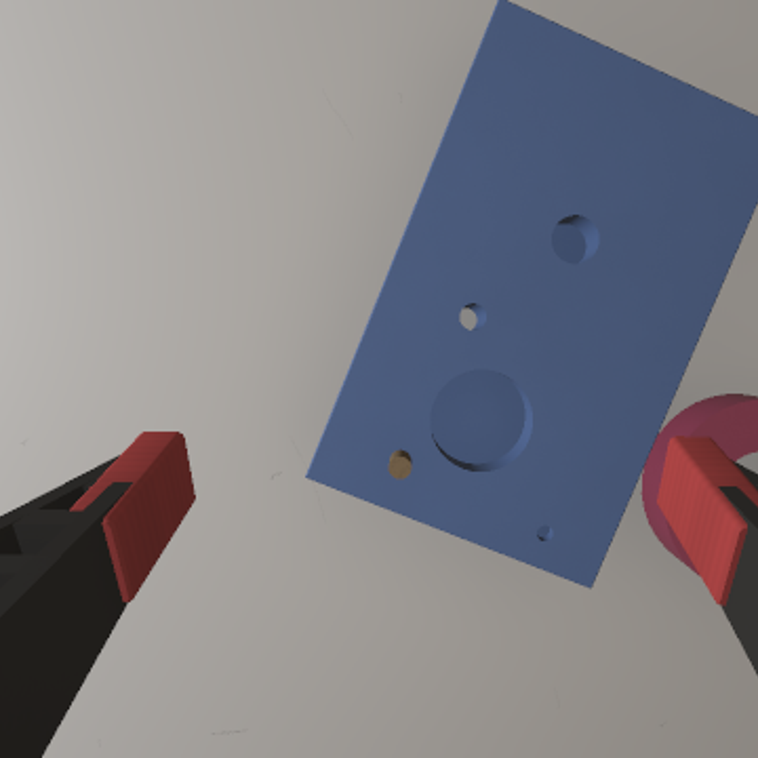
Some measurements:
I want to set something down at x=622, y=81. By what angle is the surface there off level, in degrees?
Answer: Roughly 0°.
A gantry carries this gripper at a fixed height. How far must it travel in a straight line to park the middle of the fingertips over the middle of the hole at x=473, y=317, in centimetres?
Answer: Roughly 4 cm.
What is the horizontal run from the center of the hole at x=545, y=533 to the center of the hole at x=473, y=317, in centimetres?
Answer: Roughly 7 cm.
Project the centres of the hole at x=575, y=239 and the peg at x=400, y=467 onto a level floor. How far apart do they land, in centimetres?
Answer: Roughly 9 cm.
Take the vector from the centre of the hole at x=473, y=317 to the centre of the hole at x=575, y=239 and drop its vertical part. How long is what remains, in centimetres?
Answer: Roughly 4 cm.
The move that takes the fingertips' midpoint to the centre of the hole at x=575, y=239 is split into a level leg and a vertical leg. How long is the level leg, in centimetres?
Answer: Roughly 7 cm.
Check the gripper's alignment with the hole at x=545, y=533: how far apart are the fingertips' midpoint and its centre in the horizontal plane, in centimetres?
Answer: Roughly 5 cm.
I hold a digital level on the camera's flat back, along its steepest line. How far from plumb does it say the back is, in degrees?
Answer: Roughly 85°.
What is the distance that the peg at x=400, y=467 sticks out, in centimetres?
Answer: Roughly 1 cm.
